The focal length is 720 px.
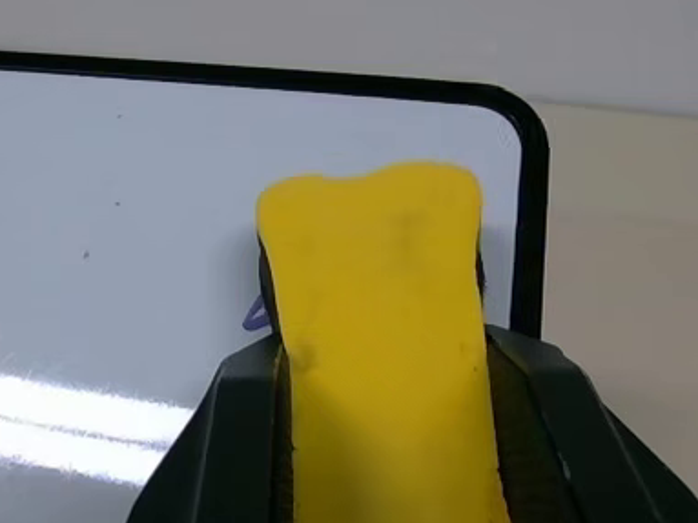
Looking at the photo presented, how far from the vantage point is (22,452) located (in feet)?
0.36

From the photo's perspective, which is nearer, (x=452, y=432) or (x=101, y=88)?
(x=452, y=432)

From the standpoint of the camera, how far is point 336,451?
9.2 centimetres

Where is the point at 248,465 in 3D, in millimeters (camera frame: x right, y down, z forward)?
(-10, 20, 68)

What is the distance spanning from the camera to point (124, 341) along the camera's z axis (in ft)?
0.38

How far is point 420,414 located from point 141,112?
3.19 inches

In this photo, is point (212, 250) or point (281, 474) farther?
point (212, 250)

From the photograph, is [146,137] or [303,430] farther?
[146,137]

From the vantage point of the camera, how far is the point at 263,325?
0.12 m

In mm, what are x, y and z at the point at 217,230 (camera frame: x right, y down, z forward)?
(-23, -5, 125)

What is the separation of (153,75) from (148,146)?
0.02 m

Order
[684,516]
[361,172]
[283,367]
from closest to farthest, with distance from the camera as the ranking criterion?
[684,516] < [283,367] < [361,172]

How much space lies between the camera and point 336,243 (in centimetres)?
10.6

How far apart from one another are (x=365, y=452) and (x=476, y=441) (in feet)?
0.05

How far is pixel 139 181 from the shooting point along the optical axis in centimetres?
12.9

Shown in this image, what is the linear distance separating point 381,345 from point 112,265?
0.170ft

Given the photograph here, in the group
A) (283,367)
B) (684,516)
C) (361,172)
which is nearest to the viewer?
(684,516)

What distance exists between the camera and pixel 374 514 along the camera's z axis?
0.294 ft

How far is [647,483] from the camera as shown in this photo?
2.73 inches

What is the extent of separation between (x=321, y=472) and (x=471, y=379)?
0.02 m

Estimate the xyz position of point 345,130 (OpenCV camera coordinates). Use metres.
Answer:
(-0.001, -0.024, 0.135)

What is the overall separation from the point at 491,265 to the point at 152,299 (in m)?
0.06

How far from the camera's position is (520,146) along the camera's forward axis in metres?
0.14
